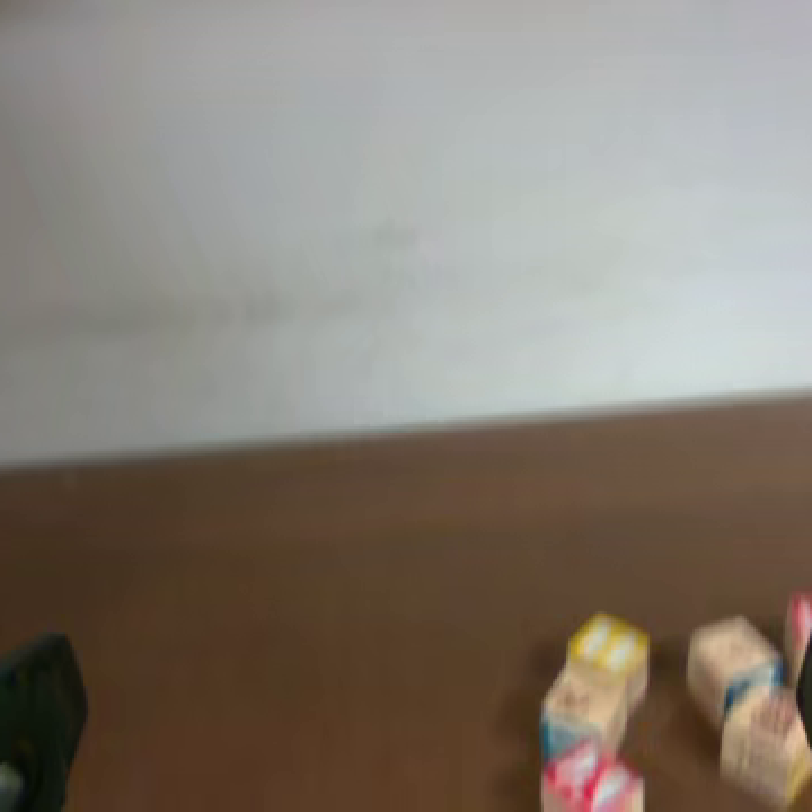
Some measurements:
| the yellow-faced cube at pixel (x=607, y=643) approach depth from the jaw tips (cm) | 20.2 |
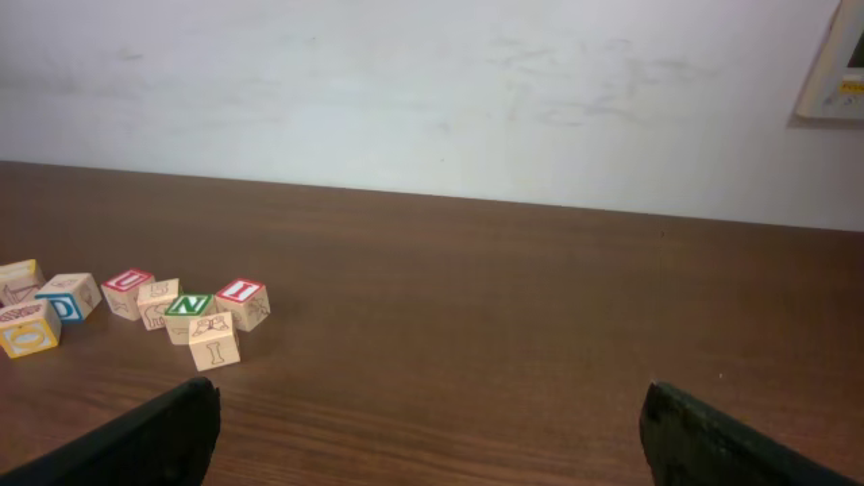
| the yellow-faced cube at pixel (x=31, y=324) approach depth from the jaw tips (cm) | 20.3 |
